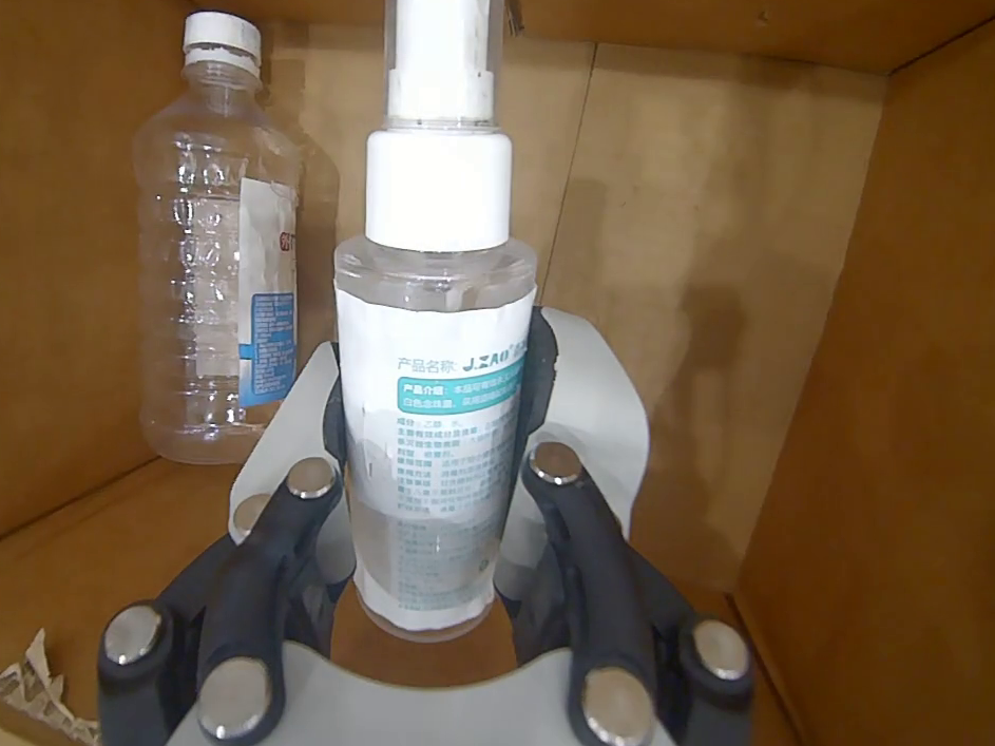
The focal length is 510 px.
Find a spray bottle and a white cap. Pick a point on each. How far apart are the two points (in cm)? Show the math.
Spray bottle: at (436, 291), depth ≈ 8.4 cm
White cap: at (215, 36), depth ≈ 19.4 cm
Gap across the image ≈ 14.3 cm
Depth gap = 19.4 - 8.4 = 11.0 cm
Distance = √(gap across the image² + depth gap²) = √(14.3² + 11.0²) = 18.0 cm
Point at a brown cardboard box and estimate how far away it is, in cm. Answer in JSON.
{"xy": [848, 484], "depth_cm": 16.0}
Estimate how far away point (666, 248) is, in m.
0.206
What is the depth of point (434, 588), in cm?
11.2
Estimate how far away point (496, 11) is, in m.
0.080
